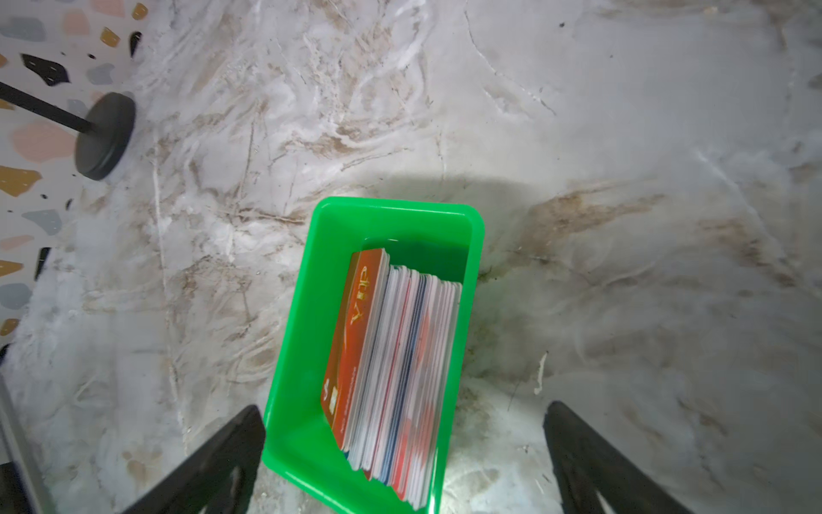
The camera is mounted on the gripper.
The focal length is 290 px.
- Determine whether the gripper is lined up with the tray seen at (391, 209) to a tolerance of 20 millimeters.
A) No
B) Yes
- A
- How far in the gripper's pointing direction does the tray seen at (391, 209) lie beyond the fingertips?
A) 198 millimeters
B) 74 millimeters
C) 324 millimeters
D) 121 millimeters
- B
